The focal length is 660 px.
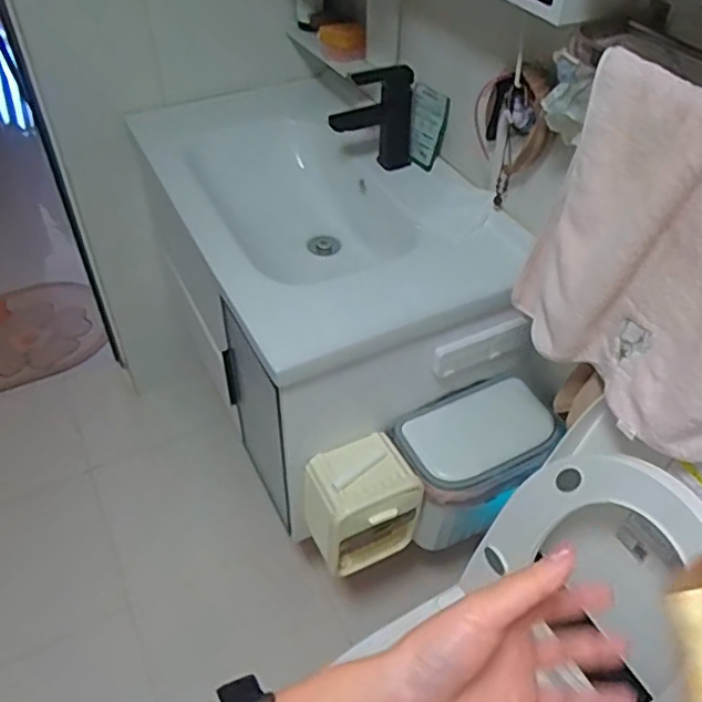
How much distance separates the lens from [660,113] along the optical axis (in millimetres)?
606

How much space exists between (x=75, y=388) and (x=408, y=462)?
990mm

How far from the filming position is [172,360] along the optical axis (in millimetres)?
1702

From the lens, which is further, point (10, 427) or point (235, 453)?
point (235, 453)

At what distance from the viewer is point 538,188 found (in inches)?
39.99

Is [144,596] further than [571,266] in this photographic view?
Yes

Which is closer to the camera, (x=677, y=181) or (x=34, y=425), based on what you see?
(x=677, y=181)

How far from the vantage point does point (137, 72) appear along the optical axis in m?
1.42

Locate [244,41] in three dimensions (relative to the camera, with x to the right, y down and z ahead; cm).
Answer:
(-28.0, -81.2, 173.5)

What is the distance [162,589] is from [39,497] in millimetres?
373

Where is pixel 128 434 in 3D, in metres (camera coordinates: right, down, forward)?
(-0.553, 0.208, 1.647)

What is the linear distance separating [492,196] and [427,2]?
0.37 metres

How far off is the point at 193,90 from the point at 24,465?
38.49 inches

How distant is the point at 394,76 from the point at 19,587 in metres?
1.37

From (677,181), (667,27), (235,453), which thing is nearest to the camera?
(677,181)

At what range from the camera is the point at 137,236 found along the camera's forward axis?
5.630 feet

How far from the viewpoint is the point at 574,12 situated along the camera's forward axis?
743mm

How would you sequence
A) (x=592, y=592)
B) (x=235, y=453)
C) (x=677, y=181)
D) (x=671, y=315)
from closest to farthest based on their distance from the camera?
(x=592, y=592)
(x=677, y=181)
(x=671, y=315)
(x=235, y=453)

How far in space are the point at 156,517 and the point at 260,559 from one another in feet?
0.95

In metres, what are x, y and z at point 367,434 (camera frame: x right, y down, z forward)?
(0.026, 0.134, 1.058)

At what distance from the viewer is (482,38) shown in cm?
108.2

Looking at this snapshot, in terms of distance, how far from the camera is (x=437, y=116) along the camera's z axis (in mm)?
1187

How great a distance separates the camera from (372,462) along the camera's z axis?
3.349 ft
